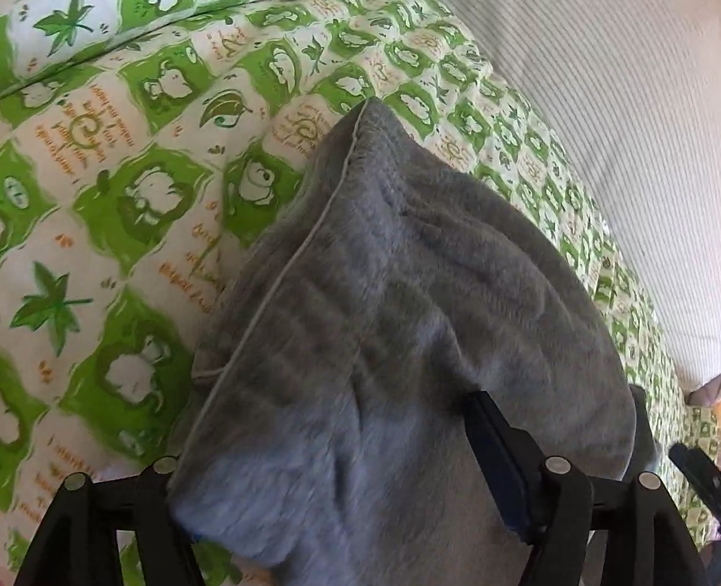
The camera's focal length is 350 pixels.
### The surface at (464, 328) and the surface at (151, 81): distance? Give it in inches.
From the surface at (464, 328) to the surface at (151, 81) it is 6.3 inches.

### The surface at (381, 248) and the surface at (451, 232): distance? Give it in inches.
From the surface at (381, 248) to the surface at (451, 232) it is 1.2 inches.

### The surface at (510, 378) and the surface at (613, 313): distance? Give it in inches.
From the surface at (510, 378) to the surface at (613, 313) it is 13.8 inches.

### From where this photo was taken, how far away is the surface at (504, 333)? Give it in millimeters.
The surface at (504, 333) appears at a camera distance of 116 millimeters.

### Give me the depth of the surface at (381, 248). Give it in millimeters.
The estimated depth of the surface at (381, 248) from the camera is 110 millimeters.

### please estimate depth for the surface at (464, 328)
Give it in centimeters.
In camera coordinates, the surface at (464, 328) has a depth of 11.3 centimeters.

